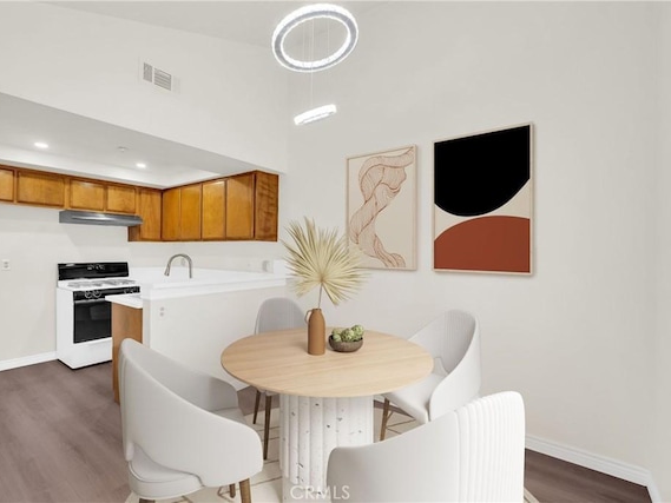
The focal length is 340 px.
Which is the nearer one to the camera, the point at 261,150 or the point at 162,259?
the point at 261,150

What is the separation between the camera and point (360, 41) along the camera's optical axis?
309cm

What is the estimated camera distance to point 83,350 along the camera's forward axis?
12.3 feet

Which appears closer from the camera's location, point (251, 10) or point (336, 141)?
point (251, 10)

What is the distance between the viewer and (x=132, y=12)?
2.33 metres

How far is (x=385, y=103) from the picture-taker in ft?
9.50

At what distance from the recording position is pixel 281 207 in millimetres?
3690

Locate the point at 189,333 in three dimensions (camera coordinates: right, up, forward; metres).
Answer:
(-1.19, -0.67, 2.82)

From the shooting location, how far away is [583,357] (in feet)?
6.66

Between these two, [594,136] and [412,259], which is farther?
[412,259]

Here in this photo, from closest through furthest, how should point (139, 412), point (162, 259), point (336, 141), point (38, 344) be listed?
1. point (139, 412)
2. point (336, 141)
3. point (38, 344)
4. point (162, 259)

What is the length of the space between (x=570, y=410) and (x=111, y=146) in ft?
12.5

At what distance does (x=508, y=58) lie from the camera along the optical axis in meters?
2.28

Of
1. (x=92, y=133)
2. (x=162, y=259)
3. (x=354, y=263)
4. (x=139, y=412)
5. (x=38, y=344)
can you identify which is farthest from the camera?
(x=162, y=259)

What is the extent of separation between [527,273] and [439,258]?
0.60 metres

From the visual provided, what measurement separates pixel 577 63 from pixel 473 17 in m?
0.82

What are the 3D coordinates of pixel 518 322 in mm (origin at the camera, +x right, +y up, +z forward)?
(1213, -469, 2258)

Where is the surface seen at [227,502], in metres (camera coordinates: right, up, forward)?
(-0.54, -1.26, 1.73)

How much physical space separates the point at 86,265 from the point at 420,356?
4415 millimetres

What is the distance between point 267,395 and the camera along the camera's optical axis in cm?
211

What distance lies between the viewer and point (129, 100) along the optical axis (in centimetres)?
240

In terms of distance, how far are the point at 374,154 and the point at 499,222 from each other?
1173mm

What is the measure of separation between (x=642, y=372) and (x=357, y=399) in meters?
1.60
